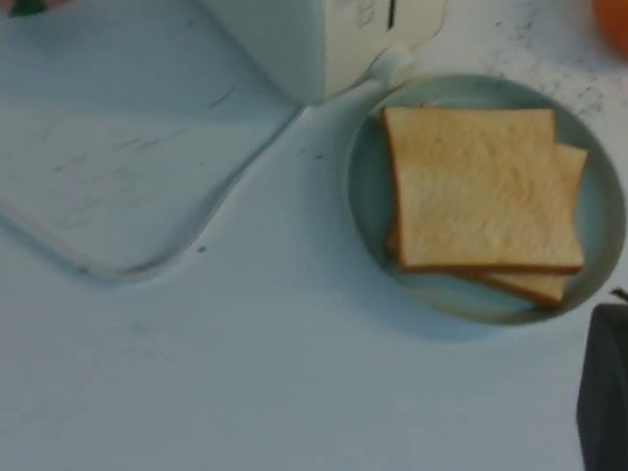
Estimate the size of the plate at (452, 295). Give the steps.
Actual span: about 18.0 cm
Opposite edges: (349, 154), (623, 245)
Span in pixels = sqrt((623 - 349)^2 + (245 - 154)^2) = 289 px
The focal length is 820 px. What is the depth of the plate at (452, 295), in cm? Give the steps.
Depth = focal length * actual span / span in pixels = 820 * 18.0 / 289 = 51.1 cm
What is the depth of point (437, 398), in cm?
46.3
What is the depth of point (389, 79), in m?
0.520
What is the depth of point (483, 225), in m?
0.481
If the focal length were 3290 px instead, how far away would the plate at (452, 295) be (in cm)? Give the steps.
Depth = focal length * actual span / span in pixels = 3290 * 18.0 / 289 = 204.9 cm
